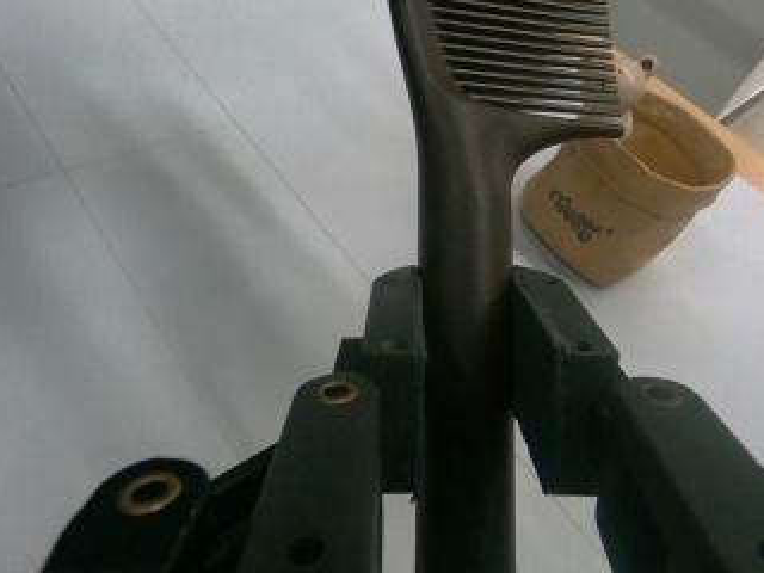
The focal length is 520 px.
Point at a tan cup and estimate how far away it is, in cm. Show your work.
Position in the image: (619, 192)
Edge pixels: (555, 252), (695, 118)
Apparent size = sqrt((695 - 555)^2 + (252 - 118)^2) = 194 px
Real size: about 9.7 cm
Distance = focal length * real size / apparent size = 520 * 9.7 / 194 = 26.0 cm
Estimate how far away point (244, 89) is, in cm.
32.2
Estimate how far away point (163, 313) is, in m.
0.22
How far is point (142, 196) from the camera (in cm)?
25.7
